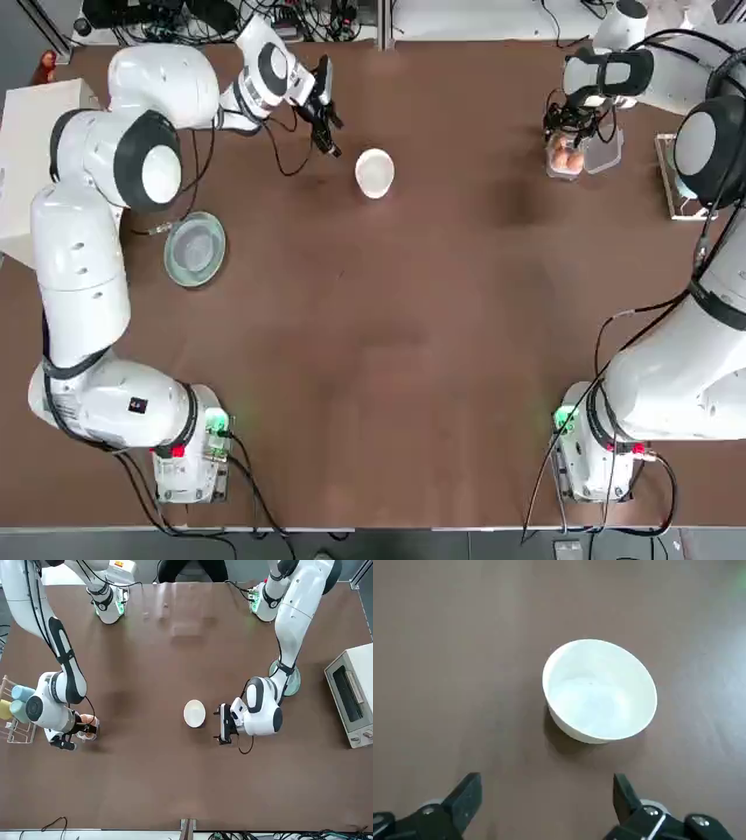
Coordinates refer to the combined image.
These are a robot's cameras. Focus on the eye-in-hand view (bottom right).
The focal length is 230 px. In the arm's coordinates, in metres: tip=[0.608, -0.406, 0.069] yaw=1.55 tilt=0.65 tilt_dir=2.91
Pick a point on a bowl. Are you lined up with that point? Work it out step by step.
Bowl: pixel (600, 698)
Going straight down, the gripper lands at: (542, 789)
Error right in the image ≈ 0.061 m
Error up in the image ≈ 0.097 m
Image right, in the arm's axes = (cos(yaw), sin(yaw)) = (cos(1.55), sin(1.55)) = (0.021, 1.000)
Image up, in the arm's axes = (-sin(yaw), cos(yaw)) = (-1.000, 0.021)
Move = error right * image right + error up * image up = 0.061 * (0.021, 1.000) + 0.097 * (-1.000, 0.021) = (-0.096, 0.063) m
Target = tip + move = (0.608, -0.406) + (-0.096, 0.063) = (0.512, -0.343) m
Length of the move = sqrt((-0.096)^2 + 0.063^2) = 0.115 m
Lined up (within 0.02 m)? 0.115 >= 0.02, so no
